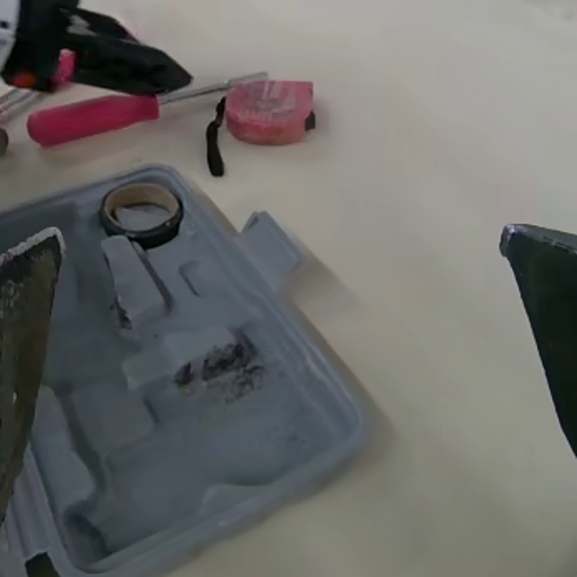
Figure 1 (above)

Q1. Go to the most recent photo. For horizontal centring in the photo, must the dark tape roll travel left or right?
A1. right

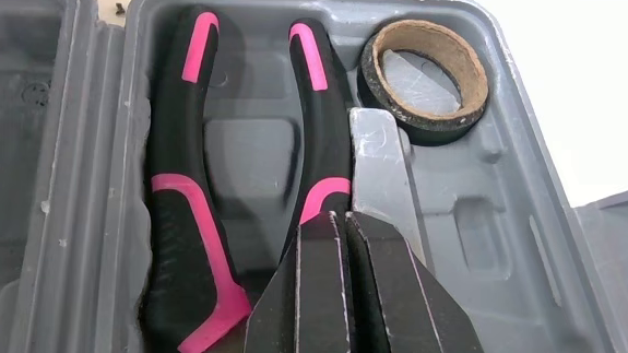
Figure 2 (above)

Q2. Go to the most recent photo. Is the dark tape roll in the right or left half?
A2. right

